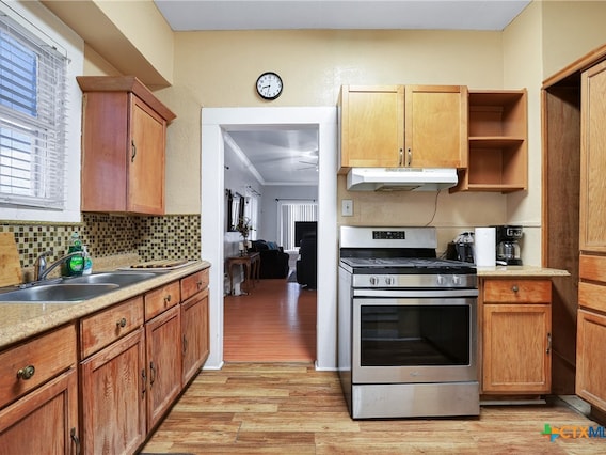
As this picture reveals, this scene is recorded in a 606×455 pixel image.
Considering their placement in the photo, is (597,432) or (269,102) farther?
(269,102)

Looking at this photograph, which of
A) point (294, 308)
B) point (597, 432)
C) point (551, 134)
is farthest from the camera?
point (294, 308)

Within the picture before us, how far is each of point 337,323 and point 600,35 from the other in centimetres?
264

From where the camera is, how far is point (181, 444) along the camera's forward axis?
166cm

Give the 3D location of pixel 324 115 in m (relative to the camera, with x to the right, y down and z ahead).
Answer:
(0.17, -0.87, 2.57)

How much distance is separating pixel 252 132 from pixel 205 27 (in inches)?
99.2

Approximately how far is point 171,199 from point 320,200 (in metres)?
1.19

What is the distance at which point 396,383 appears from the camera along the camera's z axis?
1927mm

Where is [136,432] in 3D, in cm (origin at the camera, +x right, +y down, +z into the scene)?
(-76, 92, 146)

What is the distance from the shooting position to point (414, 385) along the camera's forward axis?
6.33 feet

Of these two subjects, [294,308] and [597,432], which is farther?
[294,308]

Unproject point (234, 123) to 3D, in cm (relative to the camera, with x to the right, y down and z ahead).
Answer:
(-55, -82, 257)

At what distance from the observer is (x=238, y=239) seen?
682 centimetres

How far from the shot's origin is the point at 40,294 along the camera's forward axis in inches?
56.6

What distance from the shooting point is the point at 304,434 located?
1772mm

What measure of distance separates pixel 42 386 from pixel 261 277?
667 cm

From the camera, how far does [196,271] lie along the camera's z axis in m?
2.23

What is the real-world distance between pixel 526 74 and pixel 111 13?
272cm

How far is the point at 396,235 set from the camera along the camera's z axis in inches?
101

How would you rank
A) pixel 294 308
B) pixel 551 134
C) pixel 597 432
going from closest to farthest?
1. pixel 597 432
2. pixel 551 134
3. pixel 294 308

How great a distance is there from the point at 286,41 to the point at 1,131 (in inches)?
78.1

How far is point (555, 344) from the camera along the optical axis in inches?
86.8
